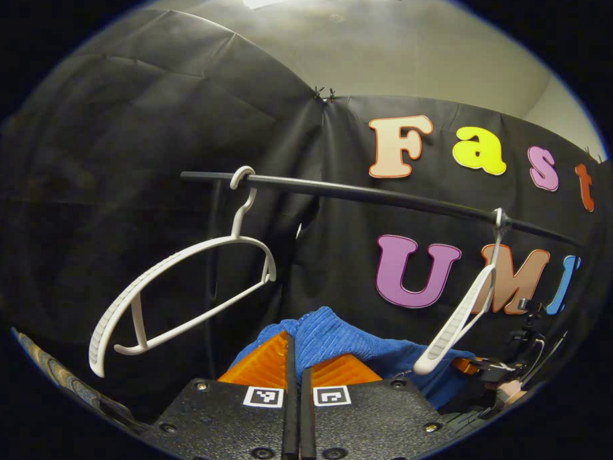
### delta depth the black rail near 380,195 vs the point at 342,350? I need it in meters. A rough figure will do.
It's 0.11 m farther away.

### What's the depth of the point at 309,270 in this frame? I need it in meters. A rough figure will do.
Around 0.87 m.

### Does the point at 475,193 lie farther from the camera than the point at 261,368? Reply YES or NO.
YES

### Guess how far the point at 220,111 is from the lens. I need it in meters. A rough figure will do.
It's about 0.45 m away.

